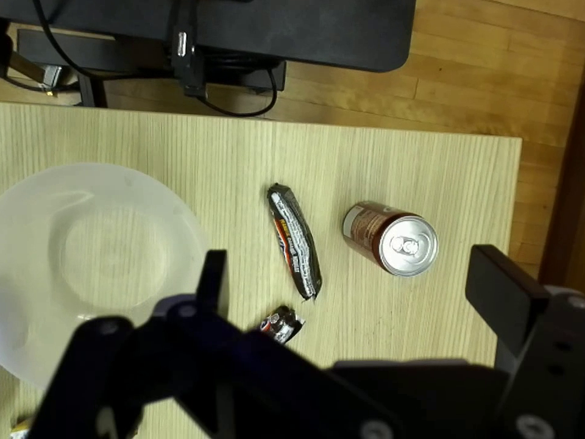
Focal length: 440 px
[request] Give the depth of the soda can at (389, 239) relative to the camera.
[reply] Roughly 39 cm
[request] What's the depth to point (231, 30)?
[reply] Roughly 40 cm
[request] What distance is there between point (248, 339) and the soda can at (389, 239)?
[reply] Roughly 31 cm
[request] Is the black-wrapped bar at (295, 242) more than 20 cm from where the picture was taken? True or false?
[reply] True
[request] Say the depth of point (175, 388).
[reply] Roughly 11 cm
